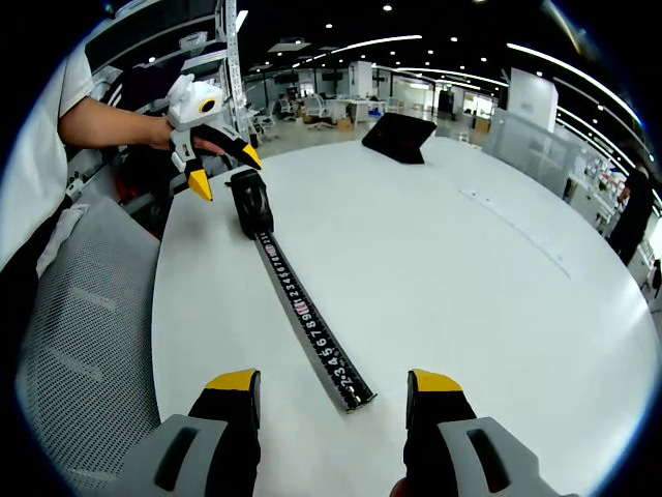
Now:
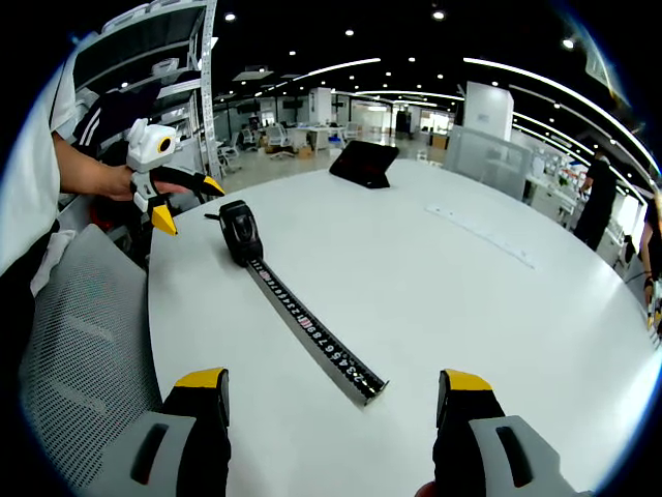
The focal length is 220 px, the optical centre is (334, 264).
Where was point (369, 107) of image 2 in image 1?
[411, 84]
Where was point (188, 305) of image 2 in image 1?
[192, 277]
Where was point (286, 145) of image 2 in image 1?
[324, 116]
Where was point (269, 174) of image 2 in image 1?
[306, 144]
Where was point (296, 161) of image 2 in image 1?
[335, 132]
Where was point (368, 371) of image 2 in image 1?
[358, 376]
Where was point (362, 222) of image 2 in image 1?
[388, 199]
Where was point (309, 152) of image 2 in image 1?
[348, 124]
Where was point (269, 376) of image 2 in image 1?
[255, 362]
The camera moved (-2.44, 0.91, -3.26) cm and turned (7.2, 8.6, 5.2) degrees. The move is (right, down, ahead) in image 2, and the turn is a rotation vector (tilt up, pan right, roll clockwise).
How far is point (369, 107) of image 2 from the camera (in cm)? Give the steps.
Match in image 1: (411, 84)
Lens distortion: too large to triangulate
Depth by eye ≈ 484.1 cm
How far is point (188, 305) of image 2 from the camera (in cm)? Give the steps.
Match in image 1: (192, 277)
Lens distortion: too large to triangulate
Depth by eye ≈ 24.2 cm
